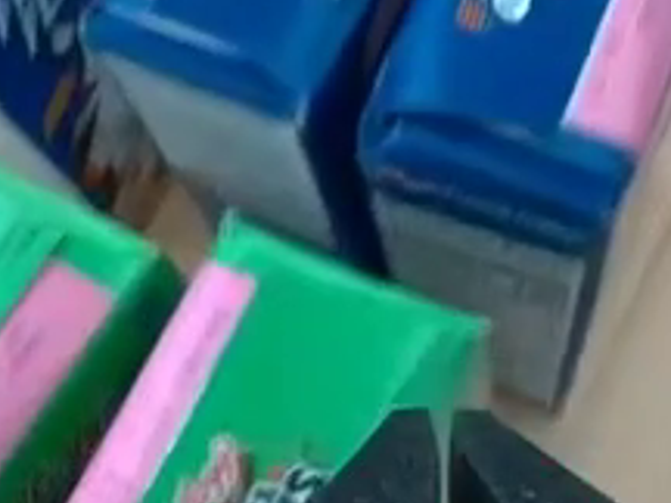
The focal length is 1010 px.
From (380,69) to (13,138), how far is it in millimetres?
99

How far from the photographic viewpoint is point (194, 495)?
0.417 ft

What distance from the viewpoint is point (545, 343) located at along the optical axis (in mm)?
197

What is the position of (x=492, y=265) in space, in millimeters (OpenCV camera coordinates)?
(27, 2, 171)

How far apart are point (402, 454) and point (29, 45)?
149mm

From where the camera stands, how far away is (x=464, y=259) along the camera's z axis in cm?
17.3

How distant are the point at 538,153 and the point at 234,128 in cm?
5.4

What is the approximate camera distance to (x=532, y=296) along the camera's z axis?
17.5 centimetres

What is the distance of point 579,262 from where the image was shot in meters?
0.153

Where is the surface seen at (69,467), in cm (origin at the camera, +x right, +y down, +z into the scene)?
(-3.9, 3.2, 14.9)

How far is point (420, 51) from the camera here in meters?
0.146

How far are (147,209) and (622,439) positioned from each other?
14.8 cm

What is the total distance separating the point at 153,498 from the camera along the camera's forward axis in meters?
0.128

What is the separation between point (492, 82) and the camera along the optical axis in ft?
0.461

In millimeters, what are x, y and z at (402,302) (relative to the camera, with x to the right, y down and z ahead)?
(9, 7, 136)

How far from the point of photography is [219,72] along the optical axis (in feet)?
0.504
